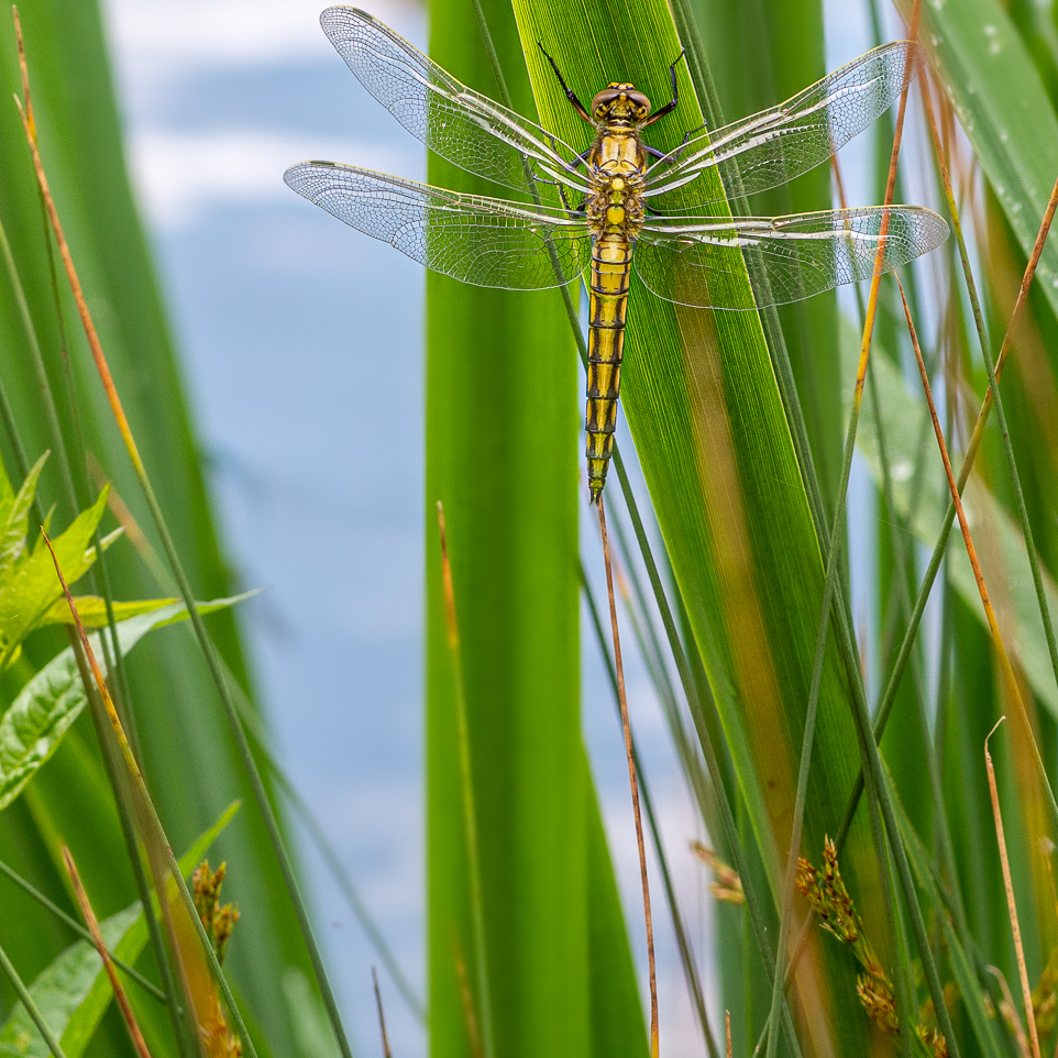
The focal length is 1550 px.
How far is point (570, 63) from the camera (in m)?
0.161
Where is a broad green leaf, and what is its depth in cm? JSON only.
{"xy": [67, 1023], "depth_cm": 16.2}
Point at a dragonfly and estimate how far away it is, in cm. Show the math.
Location: (617, 196)
Edge pixels: (290, 169), (944, 228)
Size in the image = √((944 - 290)² + (228 - 169)²) = 657 px
Physical size ≈ 7.7 cm
Distance from the camera = focal length × physical size / size in the image = 1550 × 7.7 / 657 = 18.2 cm
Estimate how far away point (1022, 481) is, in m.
0.215
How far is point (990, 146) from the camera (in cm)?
20.0
